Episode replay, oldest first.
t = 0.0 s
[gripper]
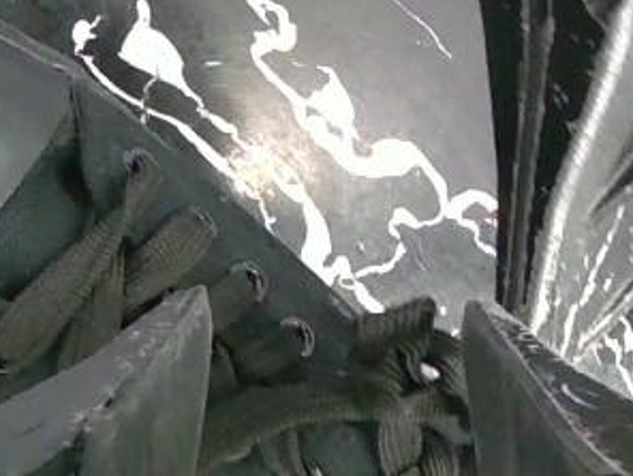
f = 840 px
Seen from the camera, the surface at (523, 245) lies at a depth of fifteen centimetres.
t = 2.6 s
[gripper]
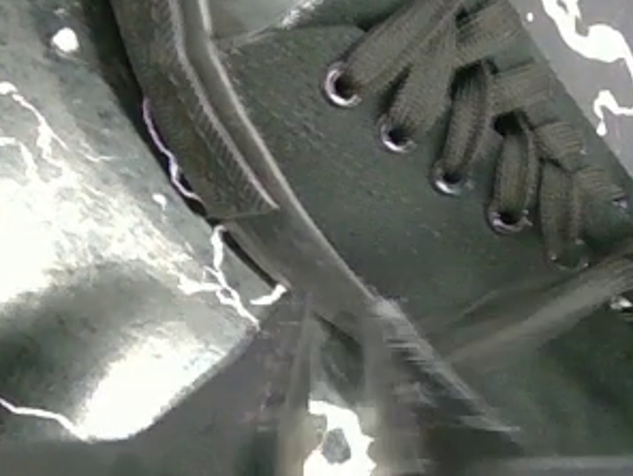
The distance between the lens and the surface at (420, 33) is seventeen centimetres.
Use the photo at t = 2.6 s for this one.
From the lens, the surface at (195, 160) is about eighteen centimetres away.
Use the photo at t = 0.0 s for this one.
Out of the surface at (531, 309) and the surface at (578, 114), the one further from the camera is the surface at (531, 309).
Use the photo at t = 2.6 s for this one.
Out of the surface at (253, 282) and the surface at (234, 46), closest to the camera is the surface at (234, 46).
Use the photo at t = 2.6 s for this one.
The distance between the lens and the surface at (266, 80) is seventeen centimetres.
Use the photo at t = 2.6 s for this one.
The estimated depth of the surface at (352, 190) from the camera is eighteen centimetres.
